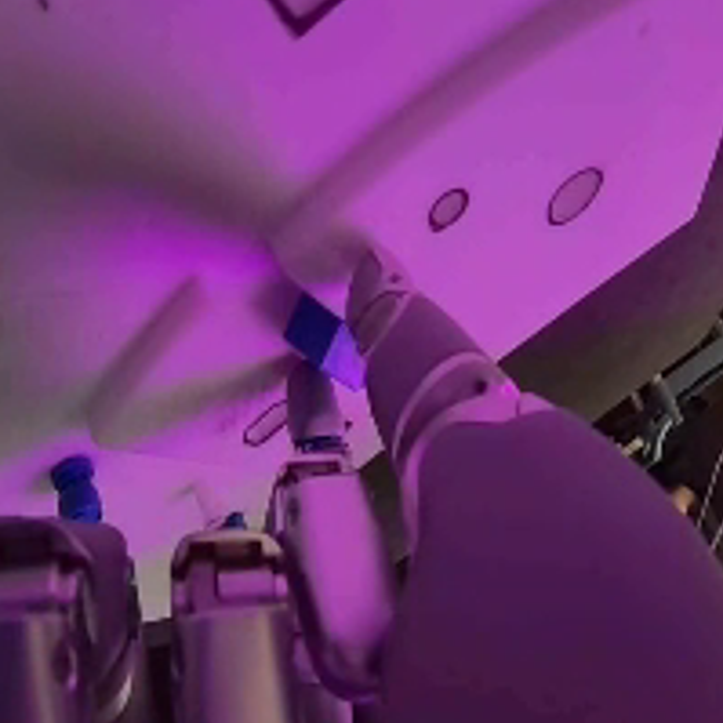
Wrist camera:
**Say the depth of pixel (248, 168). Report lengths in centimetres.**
10.3

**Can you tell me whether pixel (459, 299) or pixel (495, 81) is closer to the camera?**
pixel (495, 81)

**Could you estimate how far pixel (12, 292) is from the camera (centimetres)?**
9.1

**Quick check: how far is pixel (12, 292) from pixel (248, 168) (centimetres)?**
5.4

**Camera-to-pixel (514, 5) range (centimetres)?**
9.7

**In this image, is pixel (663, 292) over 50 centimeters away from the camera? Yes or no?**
No.

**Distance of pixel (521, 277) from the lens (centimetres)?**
17.8

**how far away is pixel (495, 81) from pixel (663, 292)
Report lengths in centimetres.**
27.7

